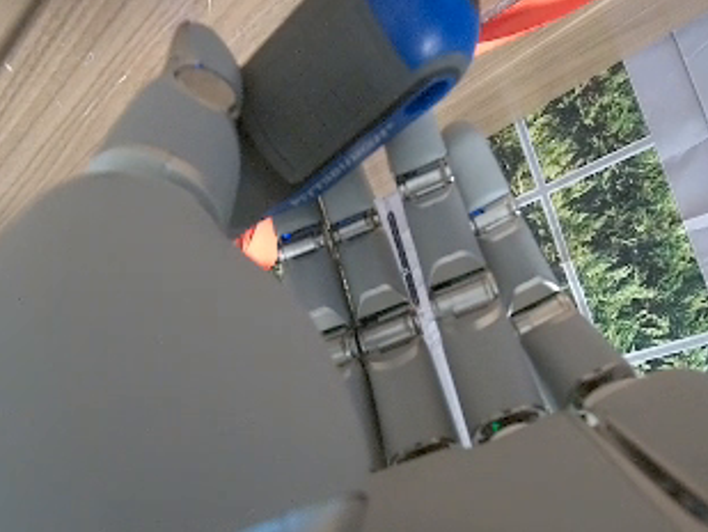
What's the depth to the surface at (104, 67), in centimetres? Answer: It's roughly 27.1 centimetres from the lens.
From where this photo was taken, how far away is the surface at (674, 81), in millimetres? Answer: Roughly 545 millimetres.
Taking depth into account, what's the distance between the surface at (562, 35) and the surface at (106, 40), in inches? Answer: I'd say 14.3 inches.
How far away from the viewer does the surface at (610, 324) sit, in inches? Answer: It's roughly 22.4 inches from the lens.
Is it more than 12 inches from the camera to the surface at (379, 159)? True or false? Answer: true
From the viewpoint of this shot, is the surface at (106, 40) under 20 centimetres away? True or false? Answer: false
